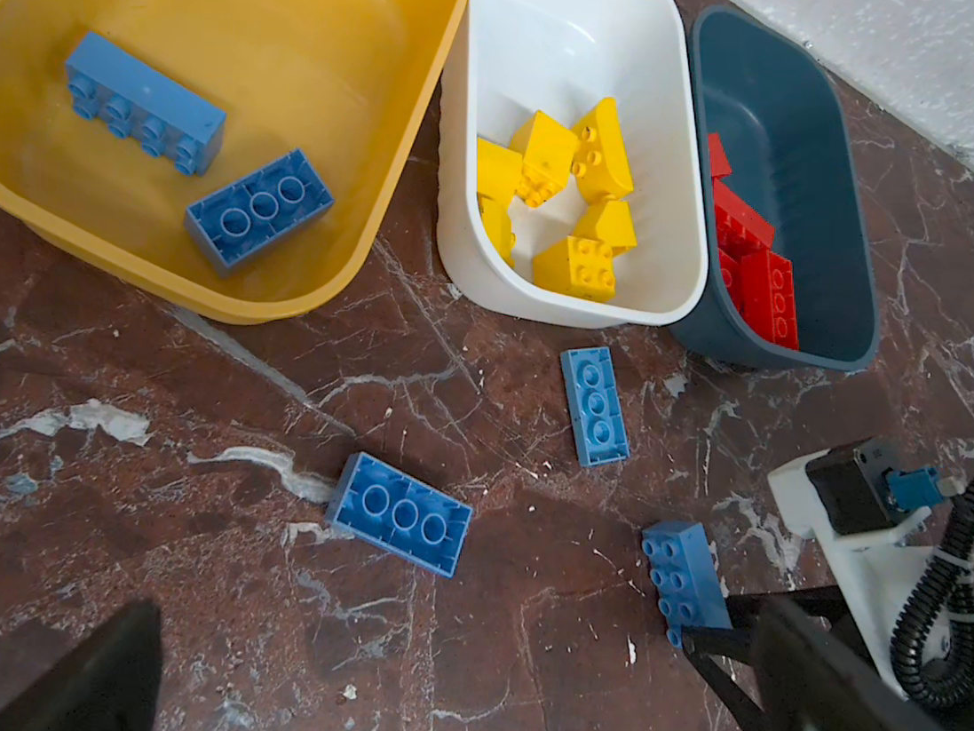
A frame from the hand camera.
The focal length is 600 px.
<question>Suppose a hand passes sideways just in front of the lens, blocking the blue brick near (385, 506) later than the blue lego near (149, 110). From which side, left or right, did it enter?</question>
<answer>left</answer>
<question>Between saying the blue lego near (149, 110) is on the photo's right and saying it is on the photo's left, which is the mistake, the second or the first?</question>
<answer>the first</answer>
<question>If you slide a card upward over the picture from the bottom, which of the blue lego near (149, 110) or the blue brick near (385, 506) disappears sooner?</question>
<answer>the blue brick</answer>
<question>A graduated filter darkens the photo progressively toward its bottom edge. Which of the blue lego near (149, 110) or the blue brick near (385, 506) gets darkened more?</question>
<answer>the blue brick</answer>
